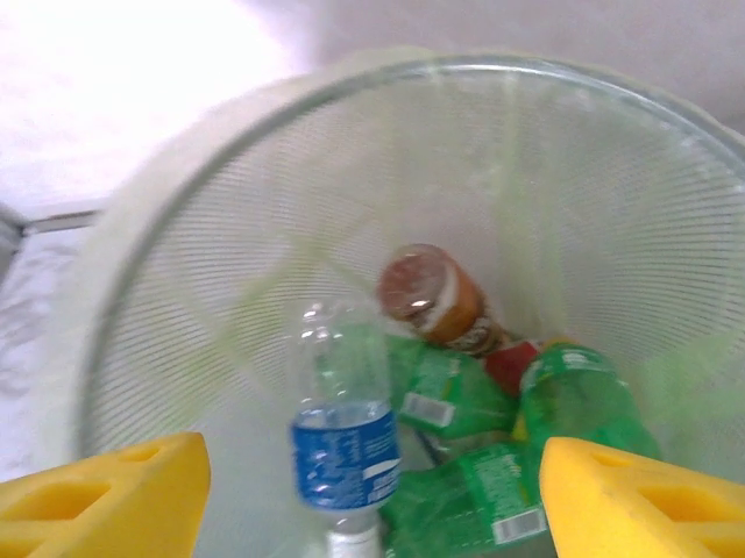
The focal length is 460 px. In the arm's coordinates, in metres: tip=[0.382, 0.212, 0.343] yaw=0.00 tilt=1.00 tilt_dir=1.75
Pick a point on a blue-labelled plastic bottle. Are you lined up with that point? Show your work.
Blue-labelled plastic bottle: at (347, 459)
Spot straight below the gripper: (470, 524)
Offset right in the image ≈ -0.056 m
Offset up in the image ≈ 0.028 m
Image right, in the arm's axes = (cos(yaw), sin(yaw)) = (cos(0.00), sin(0.00)) = (1.000, 0.000)
Image up, in the arm's axes = (-sin(yaw), cos(yaw)) = (0.000, 1.000)
Move = offset right × image right + offset up × image up = -0.056 × (1.000, 0.000) + 0.028 × (0.000, 1.000) = (-0.056, 0.028) m
New position = tip + move = (0.382, 0.212) + (-0.056, 0.028) = (0.326, 0.240) m
Distance to move = √((-0.056)² + 0.028²) = 0.063 m
Lined up (within 0.02 m)? 0.063 ≥ 0.02, so no
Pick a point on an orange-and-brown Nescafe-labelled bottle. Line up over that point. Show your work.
Orange-and-brown Nescafe-labelled bottle: at (425, 291)
Spot straight below the gripper: (470, 524)
Offset right in the image ≈ -0.010 m
Offset up in the image ≈ 0.128 m
Image right, in the arm's axes = (cos(yaw), sin(yaw)) = (cos(0.00), sin(0.00)) = (1.000, 0.000)
Image up, in the arm's axes = (-sin(yaw), cos(yaw)) = (0.000, 1.000)
Move = offset right × image right + offset up × image up = -0.010 × (1.000, 0.000) + 0.128 × (0.000, 1.000) = (-0.010, 0.128) m
New position = tip + move = (0.382, 0.212) + (-0.010, 0.128) = (0.372, 0.340) m
Distance to move = √((-0.010)² + 0.128²) = 0.128 m
Lined up to begin with (within 0.02 m)? 0.128 ≥ 0.02, so no
